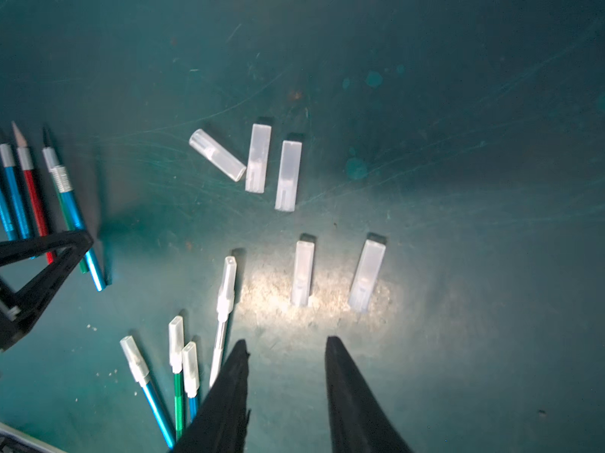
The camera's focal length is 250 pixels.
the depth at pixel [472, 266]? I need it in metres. 0.150 m.
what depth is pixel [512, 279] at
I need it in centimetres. 14.6 cm.
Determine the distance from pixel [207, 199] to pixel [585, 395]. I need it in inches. 9.6 in.
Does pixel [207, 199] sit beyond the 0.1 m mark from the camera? Yes.
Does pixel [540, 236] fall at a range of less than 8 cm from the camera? No.
